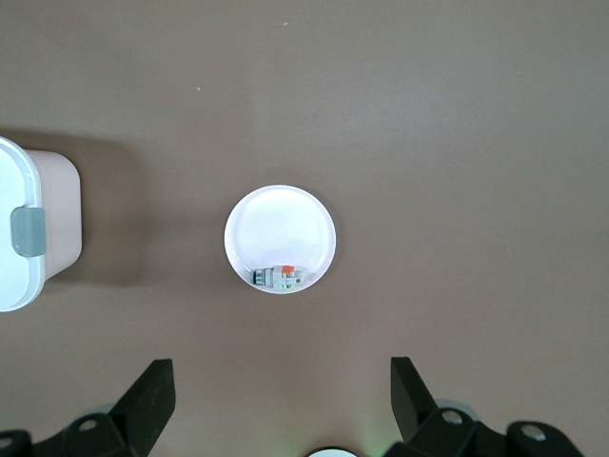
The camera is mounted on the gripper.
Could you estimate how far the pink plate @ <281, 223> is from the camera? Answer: The camera is 613 mm from the pink plate @ <281, 223>.
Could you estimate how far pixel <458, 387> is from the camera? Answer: The camera is 674 mm from pixel <458, 387>.
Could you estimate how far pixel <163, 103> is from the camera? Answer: The camera is 587 mm from pixel <163, 103>.
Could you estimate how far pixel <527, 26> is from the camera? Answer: The camera is 551 mm from pixel <527, 26>.
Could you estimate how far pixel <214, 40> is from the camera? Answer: The camera is 566 mm from pixel <214, 40>.
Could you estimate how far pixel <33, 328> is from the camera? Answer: The camera is 672 mm from pixel <33, 328>.
